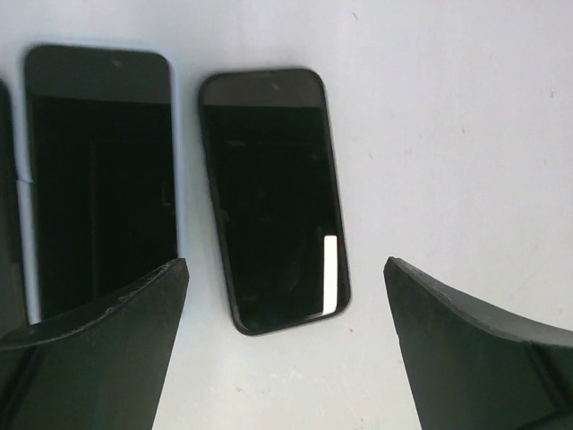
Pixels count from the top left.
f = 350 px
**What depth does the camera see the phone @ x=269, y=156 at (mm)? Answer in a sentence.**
Along the camera's viewing axis, the phone @ x=269, y=156 is 204 millimeters out.

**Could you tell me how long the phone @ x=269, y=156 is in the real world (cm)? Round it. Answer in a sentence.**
The longest side of the phone @ x=269, y=156 is approximately 15 centimeters.

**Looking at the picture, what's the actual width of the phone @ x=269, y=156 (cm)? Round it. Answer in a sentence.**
The phone @ x=269, y=156 is approximately 8 centimeters in width.

